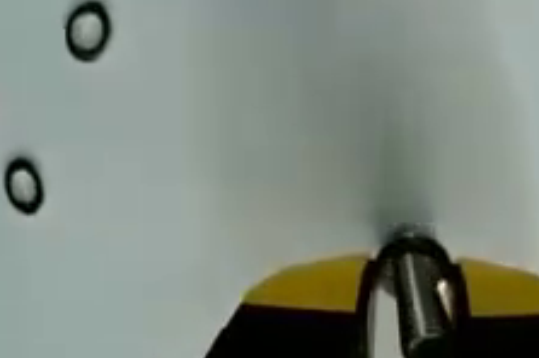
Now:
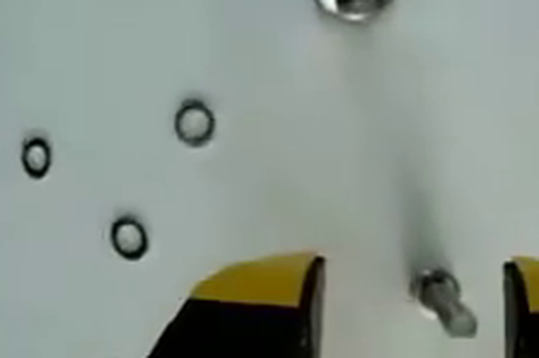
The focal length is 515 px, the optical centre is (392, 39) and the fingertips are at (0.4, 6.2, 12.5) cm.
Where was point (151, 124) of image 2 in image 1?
[42, 37]
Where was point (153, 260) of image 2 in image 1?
[48, 212]
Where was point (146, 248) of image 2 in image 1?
[41, 198]
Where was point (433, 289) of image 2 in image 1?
[393, 264]
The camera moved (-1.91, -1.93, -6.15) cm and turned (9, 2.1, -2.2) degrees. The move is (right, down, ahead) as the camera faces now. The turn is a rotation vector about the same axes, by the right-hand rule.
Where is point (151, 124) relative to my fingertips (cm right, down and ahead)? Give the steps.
In image 1: (42, 37)
Lens distortion: too large to triangulate
Estimated depth: about 19.6 cm
Right of the camera: about -10.1 cm
Down from the camera: about 3.5 cm
From the fingertips = (right, down, depth) - fingertips = (-10.1, 3.5, 19.6) - (0.4, 6.2, 12.5) = (-10.5, -2.7, 7.1) cm
Would the fingertips close on that exact spot? no
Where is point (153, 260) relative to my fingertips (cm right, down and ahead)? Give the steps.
In image 1: (48, 212)
Lens distortion: too large to triangulate
Estimated depth: about 18.0 cm
Right of the camera: about -9.7 cm
Down from the camera: about 9.0 cm
From the fingertips = (right, down, depth) - fingertips = (-9.7, 9.0, 18.0) - (0.4, 6.2, 12.5) = (-10.1, 2.8, 5.5) cm
Would the fingertips close on that exact spot? no
